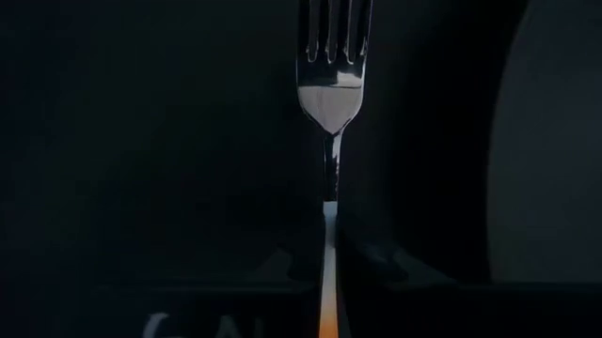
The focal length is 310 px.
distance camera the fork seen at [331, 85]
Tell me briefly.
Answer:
I'd say 3.9 in.
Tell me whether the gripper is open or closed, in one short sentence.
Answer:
The photo is too dark to tell whether the gripper is open or closed.
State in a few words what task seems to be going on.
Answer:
Possibly picking up or placing a fork
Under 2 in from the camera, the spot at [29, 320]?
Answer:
No.
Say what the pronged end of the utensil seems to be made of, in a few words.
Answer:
Shiny metal
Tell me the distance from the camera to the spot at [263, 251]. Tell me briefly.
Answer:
Looks like 4.7 in.
